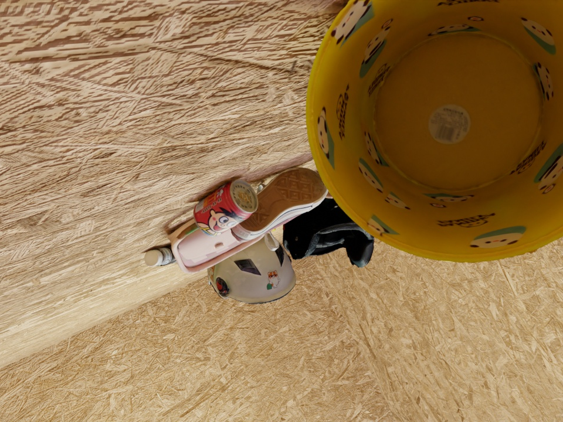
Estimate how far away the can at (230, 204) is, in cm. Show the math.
Edges: (197, 226), (254, 189)
Physical size: about 11.1 cm
Size in pixels = sqrt((254 - 197)^2 + (226 - 189)^2) = 68 px
Focal length: about 540 px
Depth = focal length * physical size / size in pixels = 540 * 11.1 / 68 = 88.1 cm
